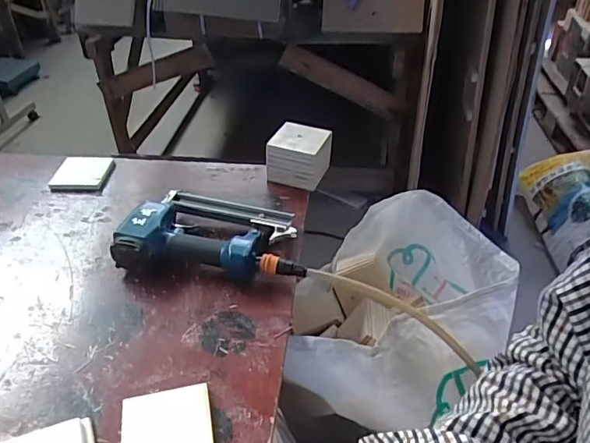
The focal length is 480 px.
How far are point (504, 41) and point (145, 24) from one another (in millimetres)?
961

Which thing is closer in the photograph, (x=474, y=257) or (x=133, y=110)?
(x=474, y=257)

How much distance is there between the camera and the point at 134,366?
0.564 m

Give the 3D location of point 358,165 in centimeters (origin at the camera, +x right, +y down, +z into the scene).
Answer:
(22.9, -20.0, 173.6)

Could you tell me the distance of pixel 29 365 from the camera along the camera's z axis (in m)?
0.559

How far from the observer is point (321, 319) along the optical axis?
84.8cm

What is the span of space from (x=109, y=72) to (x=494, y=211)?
1343 millimetres

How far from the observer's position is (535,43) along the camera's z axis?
133.3cm

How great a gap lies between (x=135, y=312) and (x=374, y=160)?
1.285 meters

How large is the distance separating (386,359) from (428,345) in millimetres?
88

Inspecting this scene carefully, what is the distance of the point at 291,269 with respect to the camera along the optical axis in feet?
2.183

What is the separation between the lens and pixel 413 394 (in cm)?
62.3

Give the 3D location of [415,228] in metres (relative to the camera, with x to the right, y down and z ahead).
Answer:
(0.202, 0.011, 0.807)

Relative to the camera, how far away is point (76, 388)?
1.777ft

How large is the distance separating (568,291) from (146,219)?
52.6 centimetres

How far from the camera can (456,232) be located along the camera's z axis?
0.746 m

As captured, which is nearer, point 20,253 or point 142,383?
point 142,383

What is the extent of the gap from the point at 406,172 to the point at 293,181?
3.632ft

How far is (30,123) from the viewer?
6.608ft

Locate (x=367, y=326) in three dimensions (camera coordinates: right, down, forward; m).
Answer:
(0.121, 0.174, 0.805)

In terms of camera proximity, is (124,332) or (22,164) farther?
(22,164)

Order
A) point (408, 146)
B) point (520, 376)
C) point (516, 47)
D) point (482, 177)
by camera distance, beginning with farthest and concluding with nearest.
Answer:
point (408, 146) > point (482, 177) > point (516, 47) > point (520, 376)

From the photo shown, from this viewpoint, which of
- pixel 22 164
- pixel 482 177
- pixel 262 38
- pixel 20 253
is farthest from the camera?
pixel 482 177
